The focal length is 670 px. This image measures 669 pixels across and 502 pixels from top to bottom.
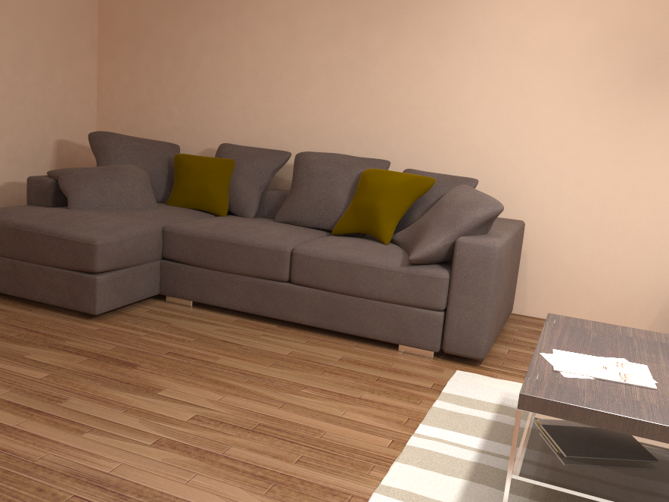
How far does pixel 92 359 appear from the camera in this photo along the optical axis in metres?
3.57

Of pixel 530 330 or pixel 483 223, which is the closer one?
pixel 483 223

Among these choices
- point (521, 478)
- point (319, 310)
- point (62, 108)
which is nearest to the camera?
point (521, 478)

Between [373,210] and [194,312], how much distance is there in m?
1.40

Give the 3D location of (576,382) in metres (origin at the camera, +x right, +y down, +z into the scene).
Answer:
(0.82, 0.45, 2.29)

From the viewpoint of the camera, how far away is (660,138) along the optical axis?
473 cm

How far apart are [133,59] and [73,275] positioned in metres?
2.84

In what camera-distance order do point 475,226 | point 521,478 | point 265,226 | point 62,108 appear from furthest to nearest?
1. point 62,108
2. point 265,226
3. point 475,226
4. point 521,478

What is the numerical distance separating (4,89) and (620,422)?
526 centimetres

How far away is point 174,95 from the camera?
613cm

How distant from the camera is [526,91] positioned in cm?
500

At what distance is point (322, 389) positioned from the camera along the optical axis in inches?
136

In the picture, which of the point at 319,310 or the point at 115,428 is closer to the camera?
the point at 115,428

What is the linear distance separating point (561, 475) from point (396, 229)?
2.72 m

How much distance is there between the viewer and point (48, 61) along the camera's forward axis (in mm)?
5833

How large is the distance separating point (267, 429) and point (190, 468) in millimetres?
463

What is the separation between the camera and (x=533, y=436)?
2.52 m

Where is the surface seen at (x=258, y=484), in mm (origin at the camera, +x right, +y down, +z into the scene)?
(-287, 879, 2515)

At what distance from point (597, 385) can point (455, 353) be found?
1.72 m

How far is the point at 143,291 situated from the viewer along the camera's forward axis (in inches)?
179

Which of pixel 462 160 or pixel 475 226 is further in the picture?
pixel 462 160

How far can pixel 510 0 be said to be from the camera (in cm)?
495

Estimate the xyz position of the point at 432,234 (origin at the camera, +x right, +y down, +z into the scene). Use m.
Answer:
(0.58, -0.10, 4.00)
